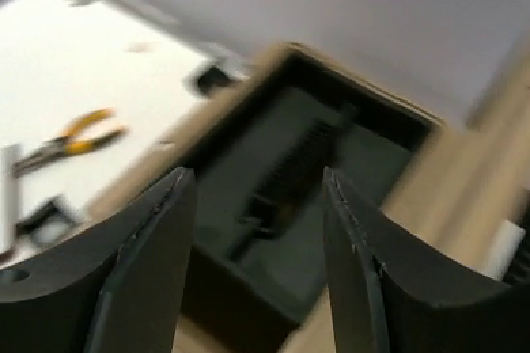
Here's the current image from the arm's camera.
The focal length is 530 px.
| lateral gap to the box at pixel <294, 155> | right 1.9 cm |
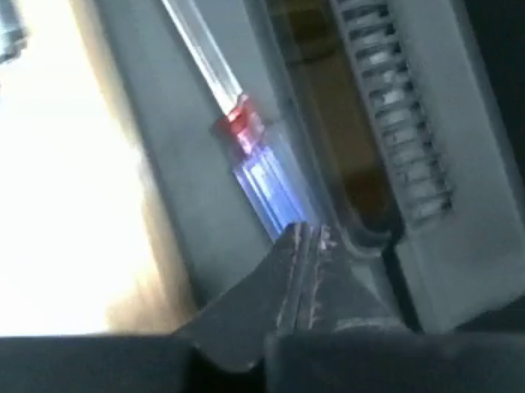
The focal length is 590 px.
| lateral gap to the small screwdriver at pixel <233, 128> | left 3.6 cm |
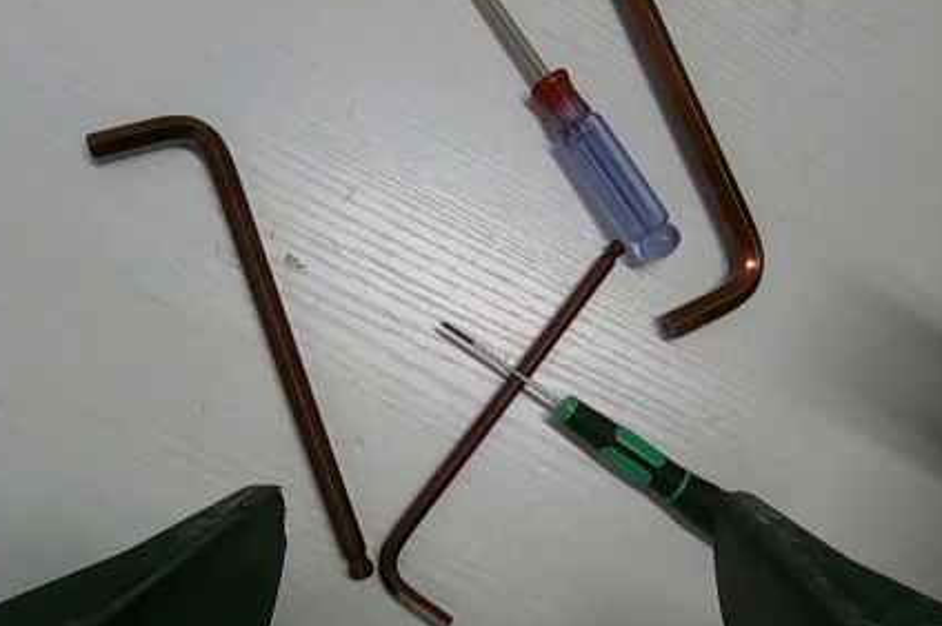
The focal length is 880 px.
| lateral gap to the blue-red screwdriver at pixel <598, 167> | right 2.9 cm |
